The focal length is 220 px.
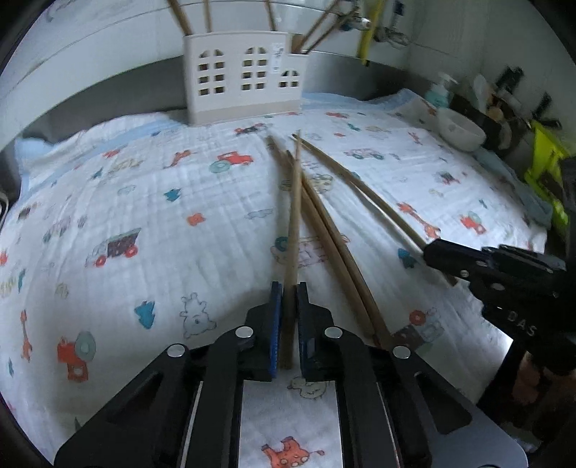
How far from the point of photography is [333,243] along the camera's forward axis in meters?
0.15

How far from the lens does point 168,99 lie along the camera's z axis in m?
0.29

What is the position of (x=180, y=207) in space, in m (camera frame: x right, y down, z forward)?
(-0.090, -0.020, 0.167)

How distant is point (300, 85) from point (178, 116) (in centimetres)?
20.9

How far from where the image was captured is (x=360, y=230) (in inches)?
6.54

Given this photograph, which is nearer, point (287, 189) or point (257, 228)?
point (257, 228)

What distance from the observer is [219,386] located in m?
0.05

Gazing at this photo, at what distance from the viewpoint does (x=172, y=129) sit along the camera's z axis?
27.8cm

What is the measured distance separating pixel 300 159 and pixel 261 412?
0.21m

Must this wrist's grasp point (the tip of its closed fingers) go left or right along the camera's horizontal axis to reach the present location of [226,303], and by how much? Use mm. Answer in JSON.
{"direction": "left", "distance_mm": 36}

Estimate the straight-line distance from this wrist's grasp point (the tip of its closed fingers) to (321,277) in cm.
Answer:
2.2

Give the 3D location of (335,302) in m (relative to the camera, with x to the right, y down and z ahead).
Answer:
(0.027, 0.042, 0.126)

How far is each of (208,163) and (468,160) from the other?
0.47 meters

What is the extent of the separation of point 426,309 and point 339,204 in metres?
0.11

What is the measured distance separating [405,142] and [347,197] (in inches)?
8.40

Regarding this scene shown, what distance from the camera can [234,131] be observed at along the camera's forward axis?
0.27 meters

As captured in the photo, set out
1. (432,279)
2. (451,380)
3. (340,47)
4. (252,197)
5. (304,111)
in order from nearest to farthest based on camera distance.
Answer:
(451,380)
(432,279)
(252,197)
(304,111)
(340,47)

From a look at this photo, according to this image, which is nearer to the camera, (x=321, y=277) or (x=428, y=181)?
(x=321, y=277)

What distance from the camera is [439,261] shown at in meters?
0.13

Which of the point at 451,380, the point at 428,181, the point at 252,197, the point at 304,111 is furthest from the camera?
the point at 304,111

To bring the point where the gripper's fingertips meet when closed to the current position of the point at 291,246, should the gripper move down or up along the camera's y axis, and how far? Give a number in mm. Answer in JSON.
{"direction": "up", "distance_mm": 26}

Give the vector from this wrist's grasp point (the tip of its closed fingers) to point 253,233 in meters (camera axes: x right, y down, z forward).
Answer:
(-0.026, -0.034, 0.026)

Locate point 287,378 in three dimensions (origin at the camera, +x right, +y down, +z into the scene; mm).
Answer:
(-1, 74, 95)

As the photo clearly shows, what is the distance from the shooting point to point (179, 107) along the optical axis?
0.32 meters

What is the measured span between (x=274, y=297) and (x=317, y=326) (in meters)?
0.03

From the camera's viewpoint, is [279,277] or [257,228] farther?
[257,228]

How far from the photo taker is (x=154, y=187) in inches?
7.22
